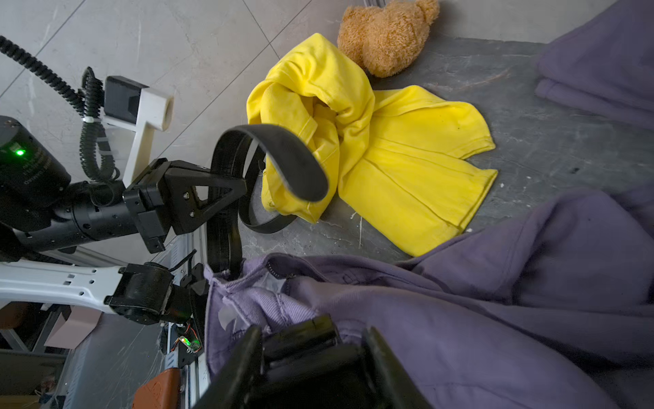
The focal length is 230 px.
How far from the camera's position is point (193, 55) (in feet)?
1.71

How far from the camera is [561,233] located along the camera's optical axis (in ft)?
0.70

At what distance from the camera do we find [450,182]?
317 millimetres

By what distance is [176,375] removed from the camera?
39.9 centimetres

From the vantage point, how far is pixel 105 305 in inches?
14.31

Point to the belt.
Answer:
(291,163)

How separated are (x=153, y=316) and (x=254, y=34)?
592 mm

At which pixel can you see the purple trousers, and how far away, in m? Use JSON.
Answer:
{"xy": [460, 319], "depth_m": 0.198}

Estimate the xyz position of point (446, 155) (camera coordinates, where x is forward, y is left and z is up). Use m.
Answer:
(0.341, -0.196, 0.069)

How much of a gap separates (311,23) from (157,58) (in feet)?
1.21

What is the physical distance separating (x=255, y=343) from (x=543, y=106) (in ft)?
1.41

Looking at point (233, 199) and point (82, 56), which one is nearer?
point (233, 199)

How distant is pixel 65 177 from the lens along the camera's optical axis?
218 mm

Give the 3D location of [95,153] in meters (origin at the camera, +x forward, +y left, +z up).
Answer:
(0.199, 0.191, 0.042)

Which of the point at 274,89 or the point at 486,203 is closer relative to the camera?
the point at 486,203

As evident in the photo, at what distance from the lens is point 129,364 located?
0.51 metres

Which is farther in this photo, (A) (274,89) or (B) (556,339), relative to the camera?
(A) (274,89)

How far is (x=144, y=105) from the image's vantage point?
0.644 feet

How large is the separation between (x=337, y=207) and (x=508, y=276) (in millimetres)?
251
